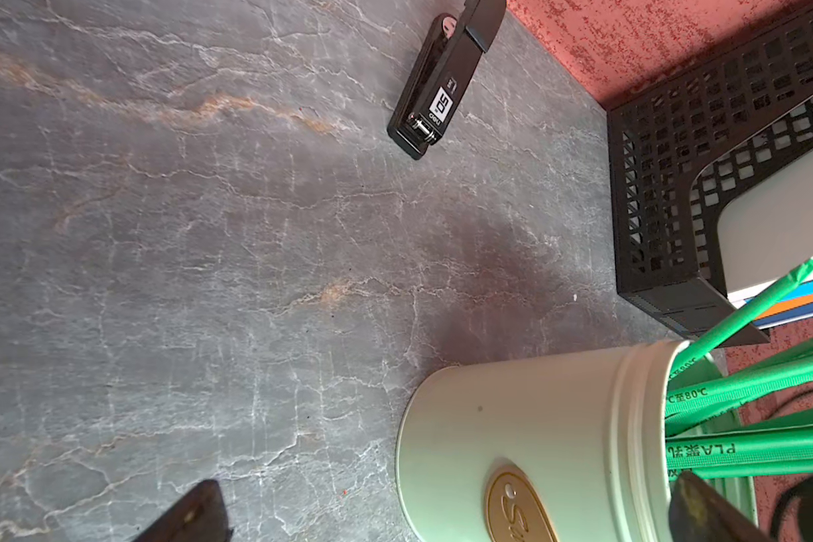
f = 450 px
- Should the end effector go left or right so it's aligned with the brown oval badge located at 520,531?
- Right
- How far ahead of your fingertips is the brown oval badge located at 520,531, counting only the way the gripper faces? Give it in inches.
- Approximately 2.6 in
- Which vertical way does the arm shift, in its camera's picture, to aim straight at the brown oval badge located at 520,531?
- Down
